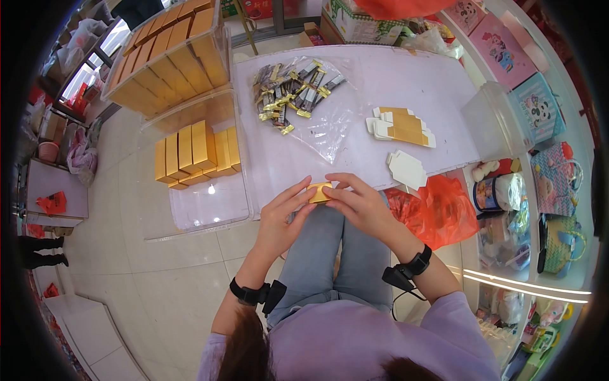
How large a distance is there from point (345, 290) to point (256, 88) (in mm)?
597

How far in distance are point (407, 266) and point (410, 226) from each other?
0.578m

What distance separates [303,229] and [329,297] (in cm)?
18.5

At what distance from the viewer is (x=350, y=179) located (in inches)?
12.31

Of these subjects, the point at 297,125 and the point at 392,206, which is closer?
the point at 297,125

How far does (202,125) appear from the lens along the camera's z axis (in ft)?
1.138

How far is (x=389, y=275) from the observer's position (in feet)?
1.044

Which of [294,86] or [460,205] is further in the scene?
[460,205]

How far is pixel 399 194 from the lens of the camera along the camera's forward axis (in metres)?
0.852

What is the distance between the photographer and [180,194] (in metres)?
0.419

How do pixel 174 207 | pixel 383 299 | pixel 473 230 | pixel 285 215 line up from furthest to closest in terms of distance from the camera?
pixel 473 230 → pixel 383 299 → pixel 174 207 → pixel 285 215

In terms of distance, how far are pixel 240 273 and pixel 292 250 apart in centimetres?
20.7

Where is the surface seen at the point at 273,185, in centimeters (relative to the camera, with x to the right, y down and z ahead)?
(-8.5, -1.4, 44.1)

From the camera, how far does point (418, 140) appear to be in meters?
0.454

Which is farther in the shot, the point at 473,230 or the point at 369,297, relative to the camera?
the point at 473,230

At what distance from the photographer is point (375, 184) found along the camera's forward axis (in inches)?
17.89

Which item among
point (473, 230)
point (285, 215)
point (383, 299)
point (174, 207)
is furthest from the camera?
point (473, 230)

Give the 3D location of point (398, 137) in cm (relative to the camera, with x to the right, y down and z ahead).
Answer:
(22.6, -14.1, 45.1)

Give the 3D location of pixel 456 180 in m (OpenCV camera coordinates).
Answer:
(0.827, -0.067, 0.874)

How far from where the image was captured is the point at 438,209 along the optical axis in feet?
2.877

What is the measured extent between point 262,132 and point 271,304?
0.382 m

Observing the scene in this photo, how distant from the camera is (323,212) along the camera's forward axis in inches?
18.45

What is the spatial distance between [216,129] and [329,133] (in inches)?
10.71
